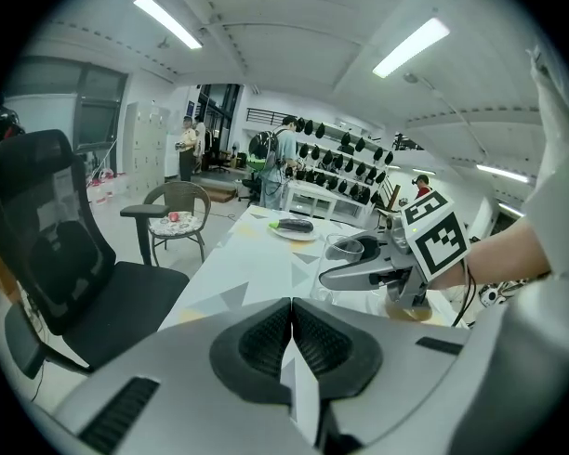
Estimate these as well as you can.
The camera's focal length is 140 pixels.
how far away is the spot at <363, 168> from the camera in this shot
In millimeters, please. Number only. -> 2272
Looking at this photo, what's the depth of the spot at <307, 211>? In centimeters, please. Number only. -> 268.9
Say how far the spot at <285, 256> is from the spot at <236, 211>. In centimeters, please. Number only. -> 225.7
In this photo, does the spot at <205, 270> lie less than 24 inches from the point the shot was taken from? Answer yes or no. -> Yes
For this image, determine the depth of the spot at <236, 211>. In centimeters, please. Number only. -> 241.1
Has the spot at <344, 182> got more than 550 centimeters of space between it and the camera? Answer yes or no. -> No
